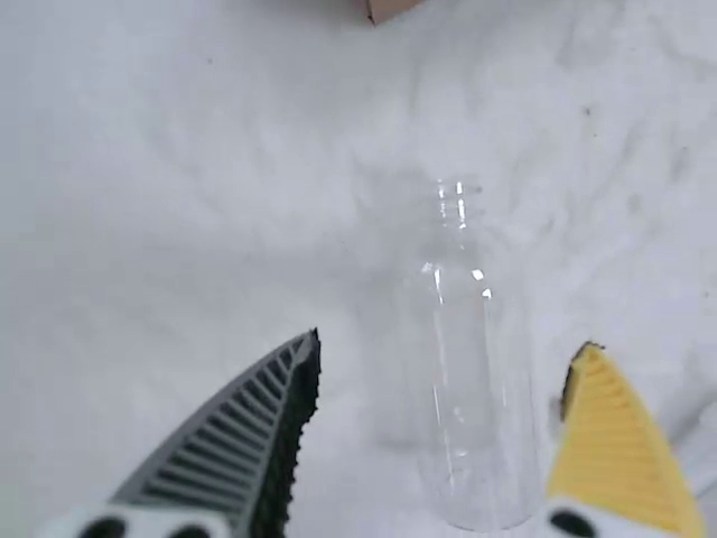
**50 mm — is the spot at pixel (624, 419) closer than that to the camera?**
No.

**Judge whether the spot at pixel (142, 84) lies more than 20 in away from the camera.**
No.

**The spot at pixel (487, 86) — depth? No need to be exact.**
17 cm.

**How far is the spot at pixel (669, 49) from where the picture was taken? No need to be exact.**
16 cm.

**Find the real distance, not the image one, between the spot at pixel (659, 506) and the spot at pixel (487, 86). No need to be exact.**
13 cm.

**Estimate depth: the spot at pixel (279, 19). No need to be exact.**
17 cm.

